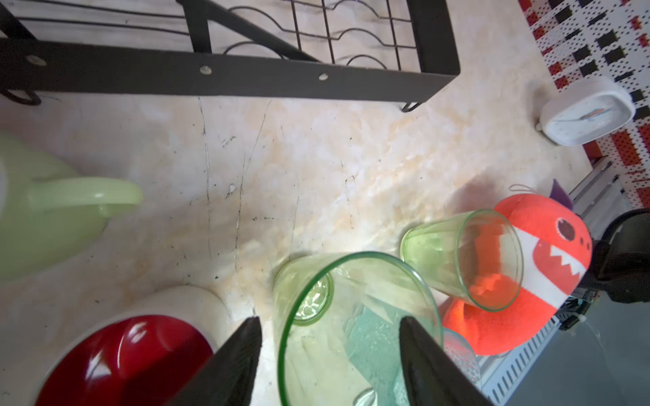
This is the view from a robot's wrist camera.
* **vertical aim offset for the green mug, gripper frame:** 36 mm up.
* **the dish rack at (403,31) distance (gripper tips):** 354 mm.
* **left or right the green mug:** Left.
